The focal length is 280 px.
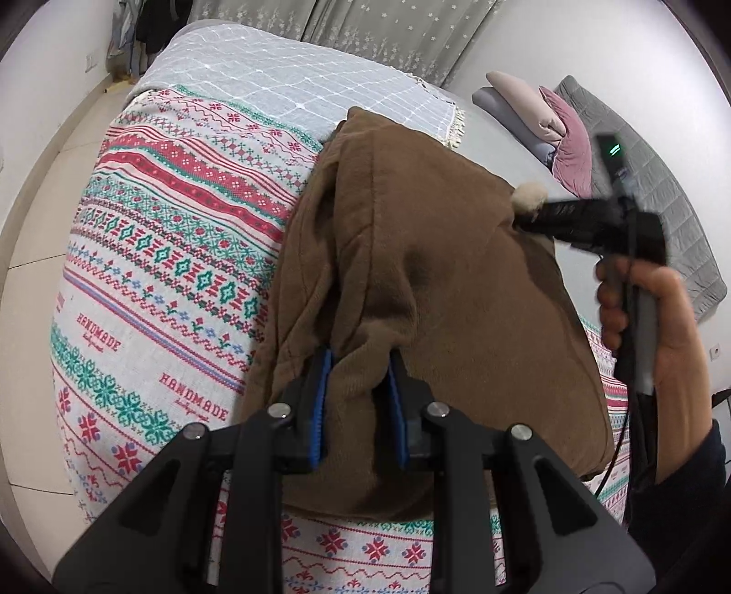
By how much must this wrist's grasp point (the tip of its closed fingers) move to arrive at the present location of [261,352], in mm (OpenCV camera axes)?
(-45, -4, 0)

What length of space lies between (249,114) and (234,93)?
0.107 metres

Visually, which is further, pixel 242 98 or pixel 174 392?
pixel 242 98

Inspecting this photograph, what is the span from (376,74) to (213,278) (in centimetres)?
85.1

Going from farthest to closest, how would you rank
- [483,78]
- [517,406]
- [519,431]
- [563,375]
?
[483,78], [563,375], [517,406], [519,431]

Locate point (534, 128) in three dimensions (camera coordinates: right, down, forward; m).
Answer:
(0.875, -0.785, 1.002)

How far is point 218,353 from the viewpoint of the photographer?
5.19 inches

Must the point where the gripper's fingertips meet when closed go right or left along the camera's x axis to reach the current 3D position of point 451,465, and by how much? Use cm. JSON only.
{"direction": "right", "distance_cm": 2.3}

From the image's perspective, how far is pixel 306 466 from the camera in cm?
6.3

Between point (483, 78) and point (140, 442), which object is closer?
point (140, 442)

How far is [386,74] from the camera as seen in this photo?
741 millimetres

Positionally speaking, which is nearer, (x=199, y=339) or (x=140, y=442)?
(x=140, y=442)

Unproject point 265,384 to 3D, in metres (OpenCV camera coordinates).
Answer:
(-0.042, 0.045, 0.123)

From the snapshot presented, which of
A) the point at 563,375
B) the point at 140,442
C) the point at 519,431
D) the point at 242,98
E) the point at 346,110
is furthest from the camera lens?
the point at 346,110

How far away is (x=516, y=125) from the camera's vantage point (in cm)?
110.6

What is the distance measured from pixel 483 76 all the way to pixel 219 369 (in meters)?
2.540

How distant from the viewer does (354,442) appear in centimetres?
8.7

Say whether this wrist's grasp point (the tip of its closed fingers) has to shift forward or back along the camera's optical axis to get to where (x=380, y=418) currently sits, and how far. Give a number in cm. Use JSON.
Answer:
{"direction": "back", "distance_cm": 3.7}

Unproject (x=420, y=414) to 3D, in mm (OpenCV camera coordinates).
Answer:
(19, 37, 75)

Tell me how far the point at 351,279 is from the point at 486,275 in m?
0.081

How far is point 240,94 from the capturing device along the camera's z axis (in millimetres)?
307

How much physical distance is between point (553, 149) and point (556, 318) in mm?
1431

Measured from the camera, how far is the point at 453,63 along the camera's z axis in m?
1.681

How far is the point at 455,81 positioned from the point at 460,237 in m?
2.549

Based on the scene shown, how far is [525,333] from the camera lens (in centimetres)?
14.0

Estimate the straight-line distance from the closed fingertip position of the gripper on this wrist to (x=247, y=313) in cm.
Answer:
6.7

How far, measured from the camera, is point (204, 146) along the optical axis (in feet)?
0.667
